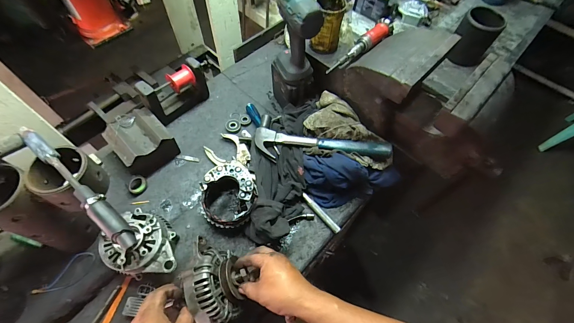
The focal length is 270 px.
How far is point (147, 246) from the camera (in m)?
0.526
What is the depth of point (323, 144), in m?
0.648
